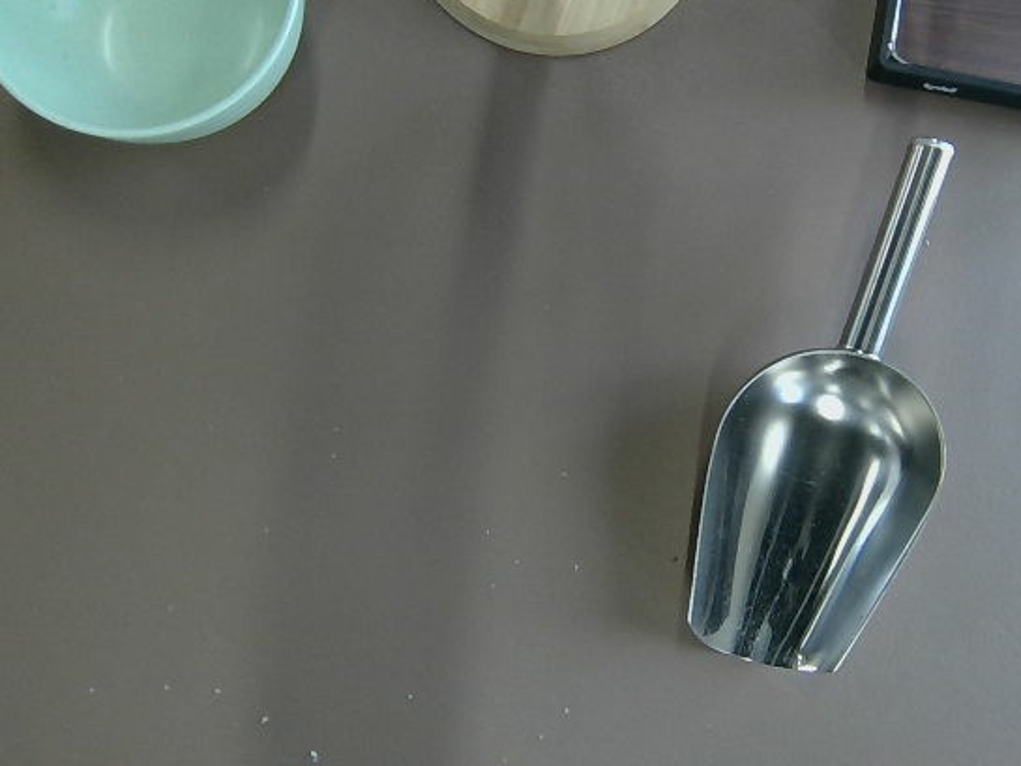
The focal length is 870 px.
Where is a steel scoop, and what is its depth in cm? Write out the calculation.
Location: (827, 465)
Edges: (768, 367), (940, 445)
Span in the image = √((940 - 768)² + (445 - 367)²) = 189 px
Real span ≈ 7.9 cm
Distance = focal length × real span / span in the image = 870 × 7.9 / 189 = 36.4 cm
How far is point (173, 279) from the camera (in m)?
0.396
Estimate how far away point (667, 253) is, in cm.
40.7
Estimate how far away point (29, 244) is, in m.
0.394
